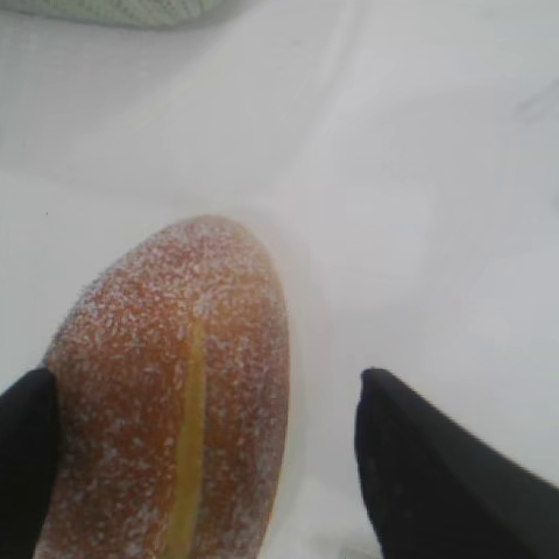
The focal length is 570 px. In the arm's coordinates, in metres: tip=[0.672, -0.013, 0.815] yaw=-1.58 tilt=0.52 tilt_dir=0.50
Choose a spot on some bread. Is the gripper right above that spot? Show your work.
Bread: at (169, 361)
Going straight down, the gripper lands at: (208, 411)
Error right in the image ≈ -0.007 m
Error up in the image ≈ 0.010 m
Image right, in the arm's axes = (cos(yaw), sin(yaw)) = (cos(-1.58), sin(-1.58)) = (-0.009, -1.000)
Image up, in the arm's axes = (-sin(yaw), cos(yaw)) = (1.000, -0.009)
Move = error right * image right + error up * image up = -0.007 * (-0.009, -1.000) + 0.010 * (1.000, -0.009) = (0.010, 0.007) m
New position = tip + move = (0.672, -0.013) + (0.010, 0.007) = (0.682, -0.006) m
Distance to move = sqrt(0.010^2 + 0.007^2) = 0.012 m
Lined up (within 0.02 m)? 0.012 < 0.02, so yes
